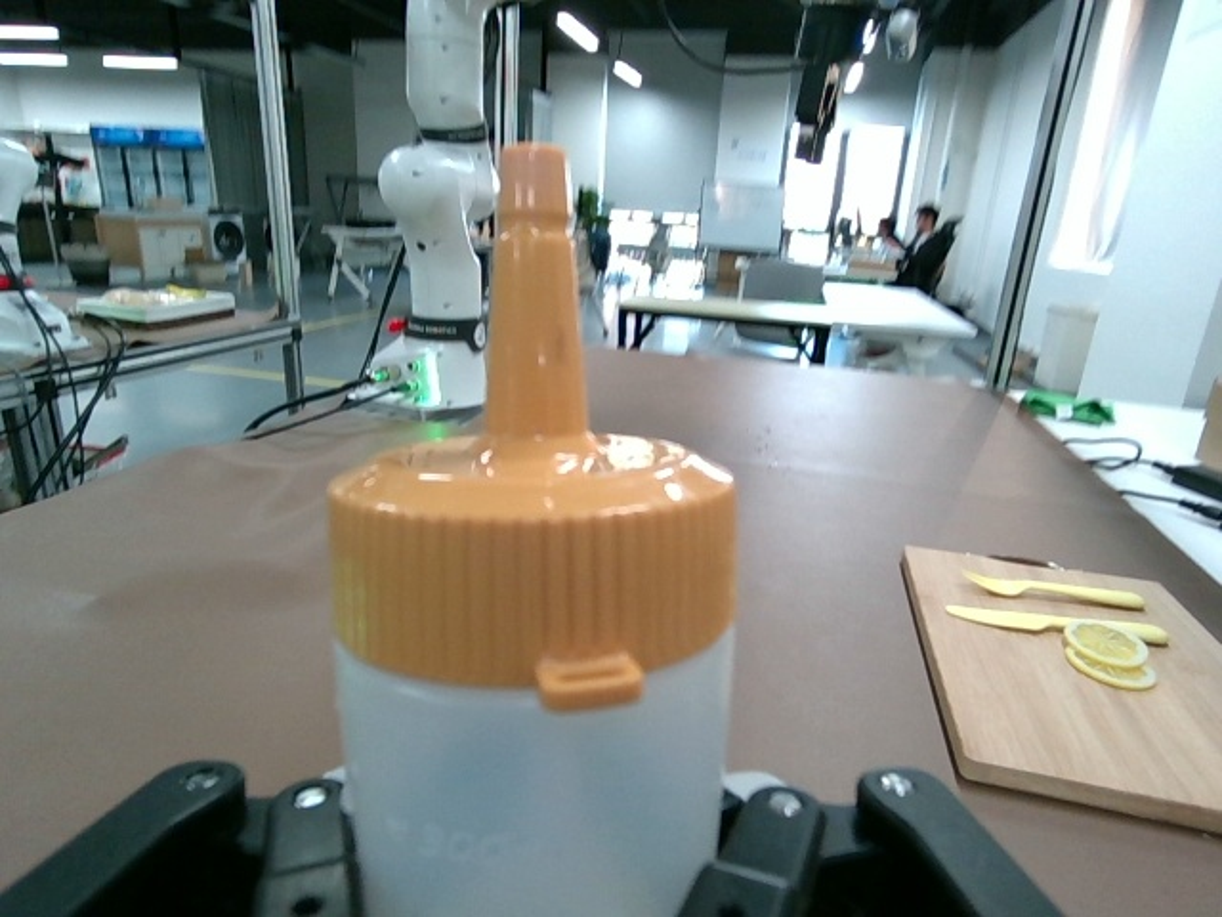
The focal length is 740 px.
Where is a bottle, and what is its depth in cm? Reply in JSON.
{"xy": [537, 564], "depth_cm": 6.7}
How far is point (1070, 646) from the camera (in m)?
0.580
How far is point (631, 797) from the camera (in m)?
0.074
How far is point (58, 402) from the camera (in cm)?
143.6
